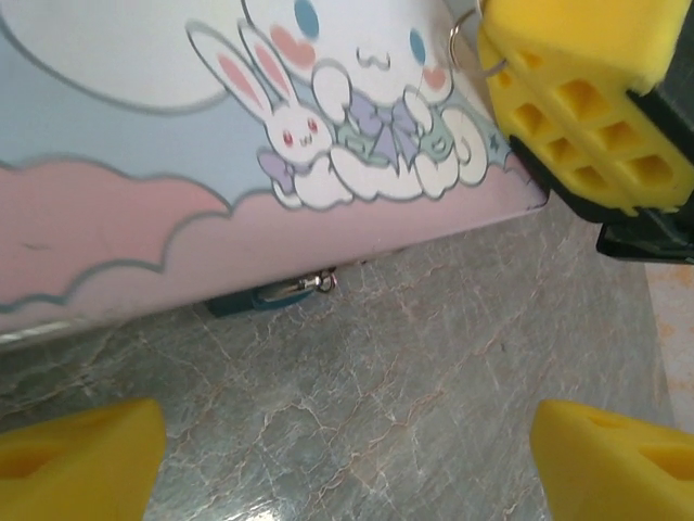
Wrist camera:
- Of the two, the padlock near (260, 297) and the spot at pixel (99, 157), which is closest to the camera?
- The spot at pixel (99, 157).
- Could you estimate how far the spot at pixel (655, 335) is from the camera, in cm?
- Approx. 48.1 cm.
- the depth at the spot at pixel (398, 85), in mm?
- Approx. 95 mm.
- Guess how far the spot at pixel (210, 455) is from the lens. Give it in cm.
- Approx. 13.1 cm.
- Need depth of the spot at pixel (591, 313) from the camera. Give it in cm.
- Approx. 36.0 cm.
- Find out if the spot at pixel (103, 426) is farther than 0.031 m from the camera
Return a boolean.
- True
